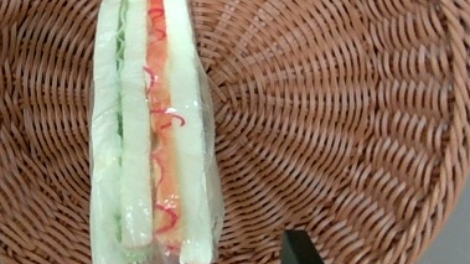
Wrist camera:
With respect to the gripper tips, the lateral displacement of the reddish-brown wicker basket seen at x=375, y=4 is 0.122 metres right.
Counting only the direction the gripper points, the reddish-brown wicker basket is ahead of the jaw tips by 0.117 metres.
The sideways and vertical offset from the gripper's axis to the sandwich is 0.000 metres right and 0.020 metres up.
The forward distance from the fingertips along the tool axis to the sandwich is 0.050 metres.
